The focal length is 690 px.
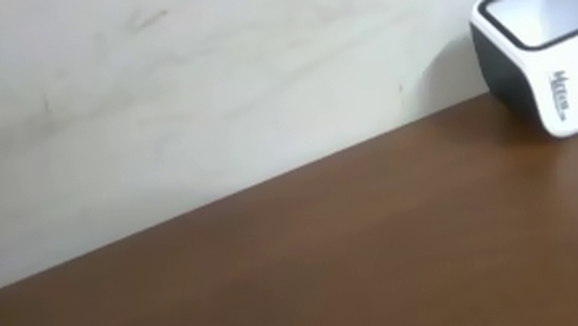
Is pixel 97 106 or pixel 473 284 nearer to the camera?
pixel 473 284

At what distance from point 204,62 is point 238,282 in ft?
0.677

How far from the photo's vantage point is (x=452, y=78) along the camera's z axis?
0.639 m

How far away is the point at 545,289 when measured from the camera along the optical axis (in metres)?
0.377

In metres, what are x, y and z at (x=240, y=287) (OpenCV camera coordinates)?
(-0.036, 0.092, 0.499)

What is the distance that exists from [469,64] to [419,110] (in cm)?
6.1

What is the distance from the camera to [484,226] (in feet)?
1.492

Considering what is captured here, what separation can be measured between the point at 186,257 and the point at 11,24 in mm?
240

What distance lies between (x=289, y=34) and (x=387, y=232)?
0.687ft

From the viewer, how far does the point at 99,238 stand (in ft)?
2.148

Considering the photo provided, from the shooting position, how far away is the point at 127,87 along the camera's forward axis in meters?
0.605

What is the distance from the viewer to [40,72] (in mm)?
593

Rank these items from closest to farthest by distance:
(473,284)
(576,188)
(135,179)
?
(473,284) < (576,188) < (135,179)

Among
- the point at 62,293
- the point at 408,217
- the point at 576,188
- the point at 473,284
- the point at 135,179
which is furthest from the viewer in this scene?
the point at 135,179

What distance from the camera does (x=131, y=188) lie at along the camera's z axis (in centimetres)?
64.1

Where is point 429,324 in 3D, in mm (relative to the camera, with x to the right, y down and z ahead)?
(81, 93, 385)

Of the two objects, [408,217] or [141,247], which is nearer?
[408,217]

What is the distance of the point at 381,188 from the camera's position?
0.554 meters

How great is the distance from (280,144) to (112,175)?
15.8 cm

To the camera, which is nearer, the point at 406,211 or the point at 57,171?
the point at 406,211

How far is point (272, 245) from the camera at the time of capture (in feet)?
1.763

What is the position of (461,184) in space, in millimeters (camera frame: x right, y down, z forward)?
(129, 17, 514)

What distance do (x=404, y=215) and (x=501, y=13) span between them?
0.182 metres
